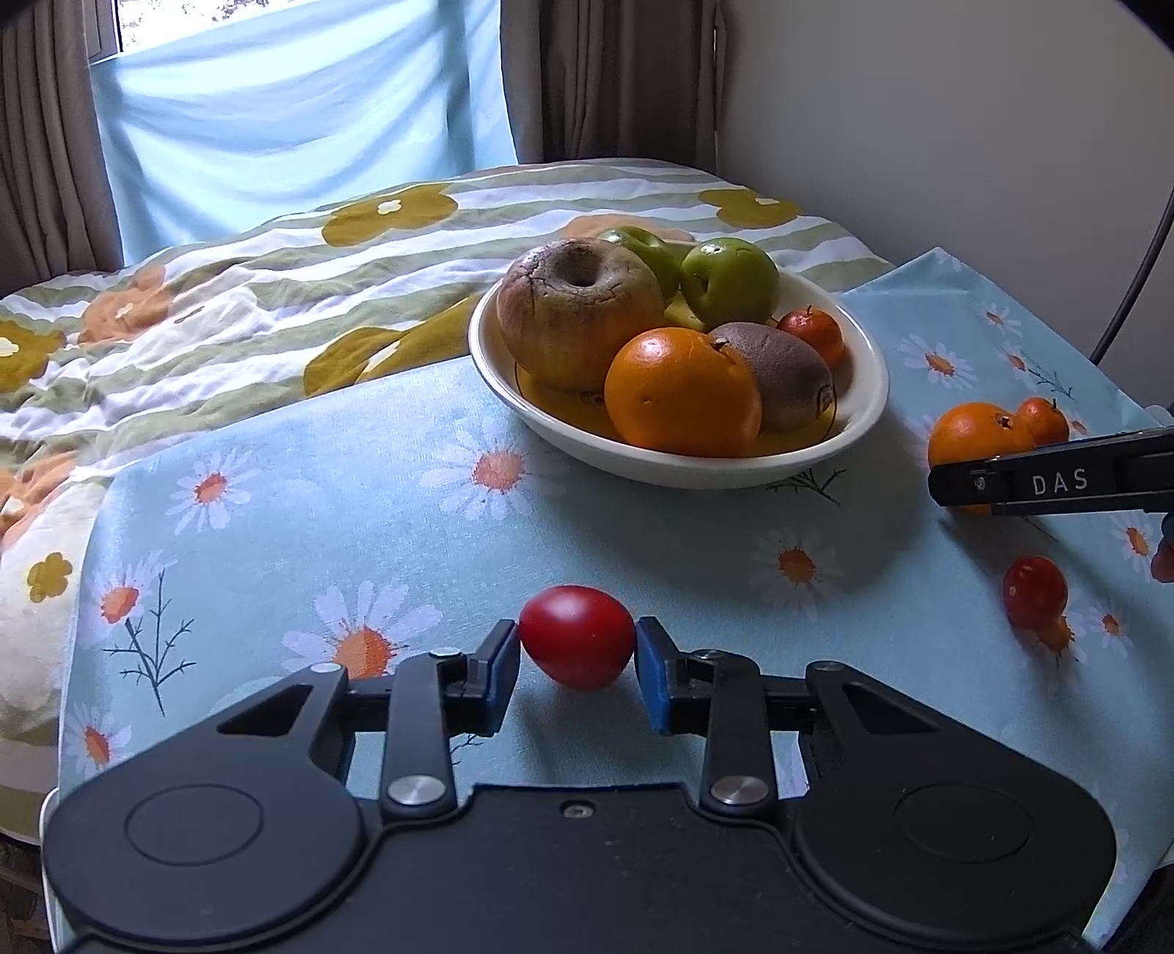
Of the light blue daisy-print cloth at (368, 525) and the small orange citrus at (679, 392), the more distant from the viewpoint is the light blue daisy-print cloth.
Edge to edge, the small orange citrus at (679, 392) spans 2.2in.
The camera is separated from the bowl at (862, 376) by 9.2in.
